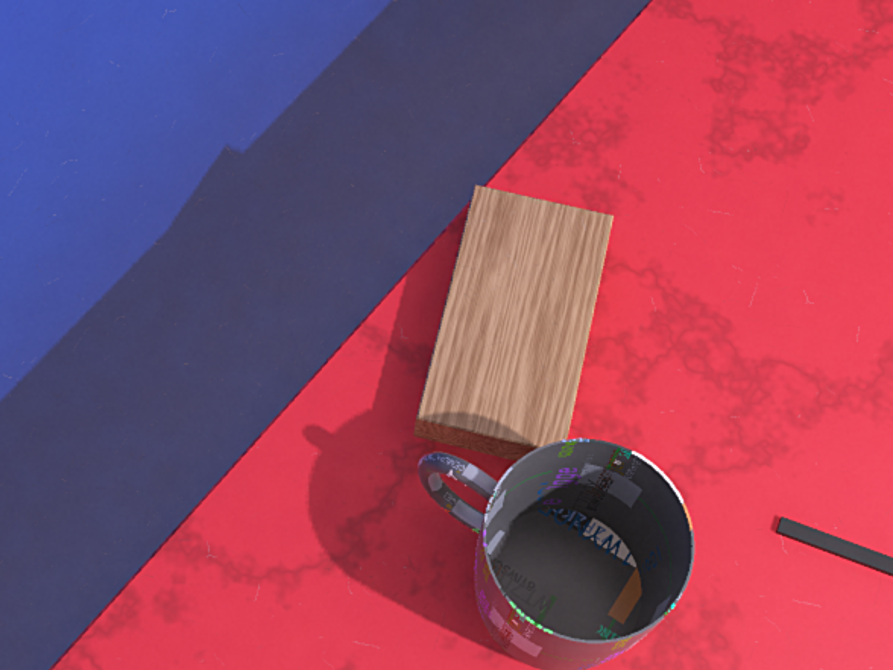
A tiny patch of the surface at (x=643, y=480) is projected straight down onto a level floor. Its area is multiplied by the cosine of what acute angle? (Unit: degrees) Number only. 89
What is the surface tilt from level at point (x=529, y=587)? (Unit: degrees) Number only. 0
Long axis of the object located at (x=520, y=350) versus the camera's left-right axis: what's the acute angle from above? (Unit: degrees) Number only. 77
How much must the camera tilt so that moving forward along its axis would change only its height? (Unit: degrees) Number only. 24
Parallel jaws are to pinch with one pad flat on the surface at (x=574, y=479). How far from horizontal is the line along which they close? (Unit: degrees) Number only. 3
